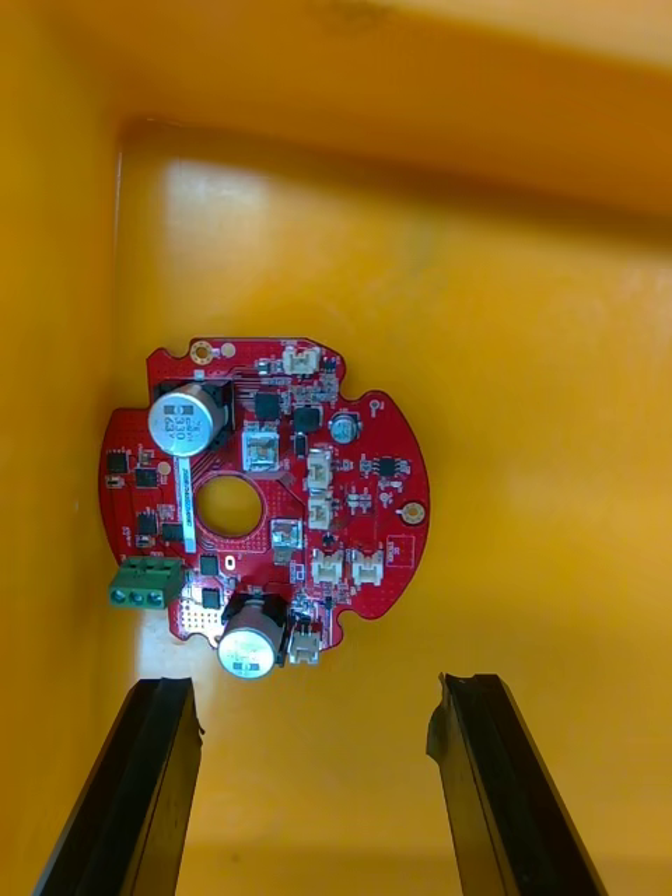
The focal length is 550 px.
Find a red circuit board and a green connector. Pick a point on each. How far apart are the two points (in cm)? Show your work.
Red circuit board: at (388, 511), depth ≈ 14.7 cm
Green connector: at (139, 583), depth ≈ 14.6 cm
Gap in the image plane ≈ 6.9 cm
Depth gap = 14.7 - 14.6 = 0.1 cm
Distance = √(gap in the image plane² + depth gap²) = √(6.9² + 0.1²) = 6.9 cm
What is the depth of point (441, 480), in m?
0.16
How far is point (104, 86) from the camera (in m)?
0.11
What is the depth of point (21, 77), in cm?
8.6
